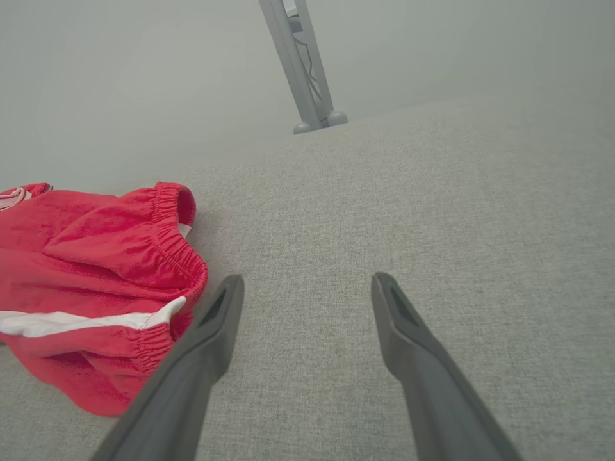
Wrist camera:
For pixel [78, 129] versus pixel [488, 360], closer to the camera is pixel [488, 360].
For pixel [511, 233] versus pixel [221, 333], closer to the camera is pixel [221, 333].
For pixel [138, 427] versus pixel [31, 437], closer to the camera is pixel [138, 427].
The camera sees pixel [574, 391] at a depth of 12.9 cm.
